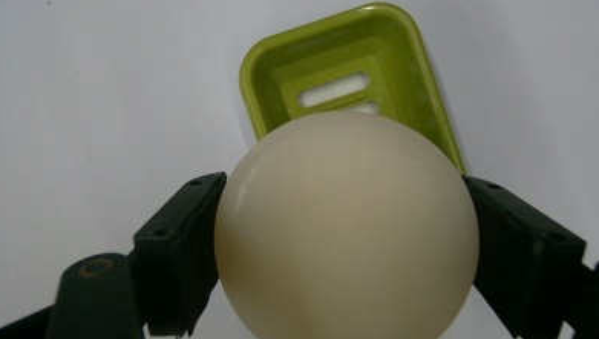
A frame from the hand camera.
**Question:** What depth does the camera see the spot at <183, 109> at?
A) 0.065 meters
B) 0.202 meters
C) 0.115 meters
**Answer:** B) 0.202 meters

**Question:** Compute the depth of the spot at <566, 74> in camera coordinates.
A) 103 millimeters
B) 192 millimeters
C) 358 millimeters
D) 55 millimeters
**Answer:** B) 192 millimeters

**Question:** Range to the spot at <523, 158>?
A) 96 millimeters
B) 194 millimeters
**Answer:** B) 194 millimeters

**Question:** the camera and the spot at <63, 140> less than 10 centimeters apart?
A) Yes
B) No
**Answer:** B) No

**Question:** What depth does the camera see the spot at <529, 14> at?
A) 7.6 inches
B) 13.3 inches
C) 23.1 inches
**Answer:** A) 7.6 inches

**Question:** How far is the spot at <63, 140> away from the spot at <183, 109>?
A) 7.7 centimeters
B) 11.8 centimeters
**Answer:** A) 7.7 centimeters

